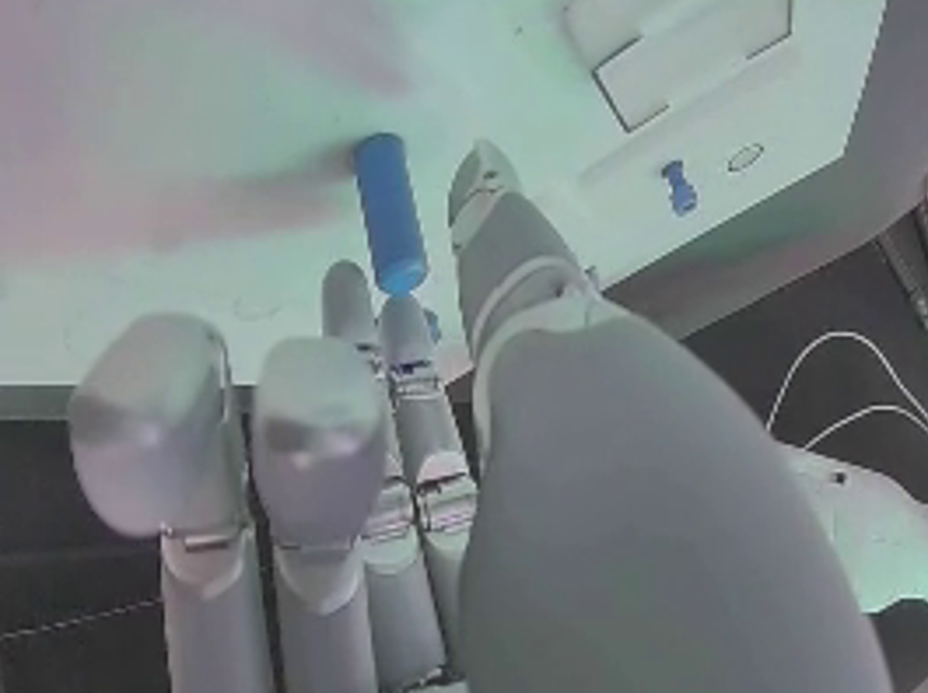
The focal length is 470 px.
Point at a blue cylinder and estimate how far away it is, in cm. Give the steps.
Pixel: (383, 169)
Endpoints: (375, 134), (405, 293)
Size in the image = √((405 - 375)² + (293 - 134)²) = 162 px
Physical size ≈ 4.4 cm
Depth = focal length × physical size / size in the image = 470 × 4.4 / 162 = 12.8 cm
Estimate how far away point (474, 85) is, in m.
0.14
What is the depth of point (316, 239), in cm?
18.4
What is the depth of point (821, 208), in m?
0.39
